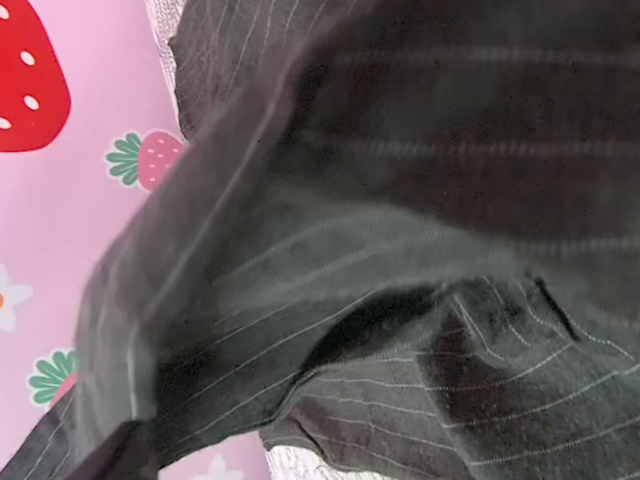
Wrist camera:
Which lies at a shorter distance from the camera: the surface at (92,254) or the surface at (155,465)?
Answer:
the surface at (155,465)
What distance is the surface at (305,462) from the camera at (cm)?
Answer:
57.4cm
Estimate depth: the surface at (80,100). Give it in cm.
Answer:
69.7cm
